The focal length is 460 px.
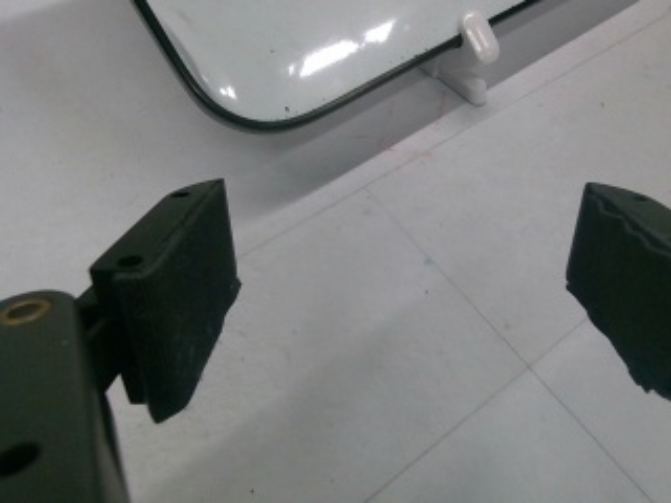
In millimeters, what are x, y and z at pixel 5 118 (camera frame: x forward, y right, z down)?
(226, -153, -62)

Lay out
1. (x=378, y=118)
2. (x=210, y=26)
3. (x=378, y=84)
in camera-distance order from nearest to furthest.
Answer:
(x=210, y=26), (x=378, y=84), (x=378, y=118)

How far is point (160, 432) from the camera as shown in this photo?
0.14 metres

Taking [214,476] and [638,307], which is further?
[214,476]

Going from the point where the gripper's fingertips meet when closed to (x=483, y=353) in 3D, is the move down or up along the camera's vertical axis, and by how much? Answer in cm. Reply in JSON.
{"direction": "down", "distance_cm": 3.8}

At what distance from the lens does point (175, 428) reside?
0.14 meters

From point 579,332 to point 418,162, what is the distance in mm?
93

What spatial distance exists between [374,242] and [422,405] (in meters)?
0.06

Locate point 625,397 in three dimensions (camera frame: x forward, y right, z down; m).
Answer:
(0.136, 0.092, 0.046)

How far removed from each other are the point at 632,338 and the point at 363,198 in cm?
12.0

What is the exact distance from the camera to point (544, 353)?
146mm

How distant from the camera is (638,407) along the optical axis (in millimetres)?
134

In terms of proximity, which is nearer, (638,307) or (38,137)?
(638,307)

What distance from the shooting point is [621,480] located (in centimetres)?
12.5

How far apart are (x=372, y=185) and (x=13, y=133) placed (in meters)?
0.17

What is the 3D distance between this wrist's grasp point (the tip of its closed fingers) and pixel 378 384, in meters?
0.06

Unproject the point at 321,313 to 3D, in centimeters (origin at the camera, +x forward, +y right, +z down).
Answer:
(16.0, -0.4, 2.2)

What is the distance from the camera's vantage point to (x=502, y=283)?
0.16 m

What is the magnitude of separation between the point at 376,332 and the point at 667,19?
237 millimetres

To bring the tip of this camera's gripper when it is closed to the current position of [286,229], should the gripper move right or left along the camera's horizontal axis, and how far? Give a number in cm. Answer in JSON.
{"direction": "left", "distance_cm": 3.3}

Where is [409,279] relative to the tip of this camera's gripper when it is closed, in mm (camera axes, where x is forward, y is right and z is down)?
(57, 13, 15)

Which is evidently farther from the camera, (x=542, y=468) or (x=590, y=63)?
(x=590, y=63)

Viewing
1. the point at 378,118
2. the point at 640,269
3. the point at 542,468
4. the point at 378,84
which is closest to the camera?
the point at 640,269

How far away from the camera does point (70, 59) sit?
0.809 ft

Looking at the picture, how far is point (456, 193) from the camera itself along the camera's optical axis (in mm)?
183

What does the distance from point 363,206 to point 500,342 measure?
0.242 ft

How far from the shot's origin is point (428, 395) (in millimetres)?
142
